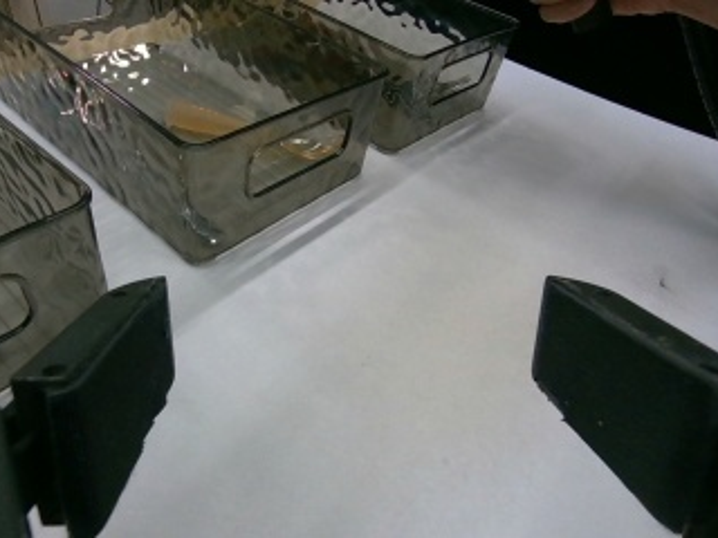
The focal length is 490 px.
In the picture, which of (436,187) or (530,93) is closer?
(436,187)

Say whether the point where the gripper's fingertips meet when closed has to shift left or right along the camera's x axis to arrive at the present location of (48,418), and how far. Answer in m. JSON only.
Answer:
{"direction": "left", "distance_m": 0.039}

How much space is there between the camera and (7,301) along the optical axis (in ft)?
0.717

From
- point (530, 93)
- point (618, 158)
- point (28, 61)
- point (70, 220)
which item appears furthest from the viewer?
point (530, 93)

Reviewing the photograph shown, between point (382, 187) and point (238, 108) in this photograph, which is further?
point (238, 108)

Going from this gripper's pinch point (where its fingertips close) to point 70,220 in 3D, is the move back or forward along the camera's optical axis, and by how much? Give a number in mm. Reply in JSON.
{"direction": "forward", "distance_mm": 55}

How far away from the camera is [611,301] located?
0.281 feet

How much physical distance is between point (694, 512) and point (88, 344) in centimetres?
8.7

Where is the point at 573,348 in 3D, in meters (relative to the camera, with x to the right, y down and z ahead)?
(0.037, 0.014, 0.089)

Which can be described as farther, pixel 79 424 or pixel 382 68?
pixel 382 68

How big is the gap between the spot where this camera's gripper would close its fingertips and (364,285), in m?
0.162

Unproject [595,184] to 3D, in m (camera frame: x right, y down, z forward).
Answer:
(0.188, -0.067, 0.406)

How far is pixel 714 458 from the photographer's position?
6.6cm

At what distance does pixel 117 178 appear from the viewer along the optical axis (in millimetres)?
267

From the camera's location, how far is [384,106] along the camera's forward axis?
0.356 meters

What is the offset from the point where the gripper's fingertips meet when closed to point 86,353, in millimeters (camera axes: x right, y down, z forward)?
(-38, 4, -49)

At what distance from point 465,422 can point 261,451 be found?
0.308 ft

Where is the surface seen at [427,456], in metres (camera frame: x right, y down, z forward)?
(0.029, 0.081, 0.212)

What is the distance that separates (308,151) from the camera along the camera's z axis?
35.3 centimetres

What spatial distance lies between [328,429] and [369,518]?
39mm

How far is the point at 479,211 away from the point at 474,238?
1.25 inches

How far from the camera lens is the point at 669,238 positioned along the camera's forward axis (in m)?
0.370

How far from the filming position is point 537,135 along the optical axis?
0.449 m

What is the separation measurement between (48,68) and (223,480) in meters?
0.240

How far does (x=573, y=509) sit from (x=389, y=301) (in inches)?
4.96

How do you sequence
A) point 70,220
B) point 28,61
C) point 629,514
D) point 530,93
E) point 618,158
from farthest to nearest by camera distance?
point 530,93 → point 618,158 → point 28,61 → point 629,514 → point 70,220

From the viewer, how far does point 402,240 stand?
0.309 meters
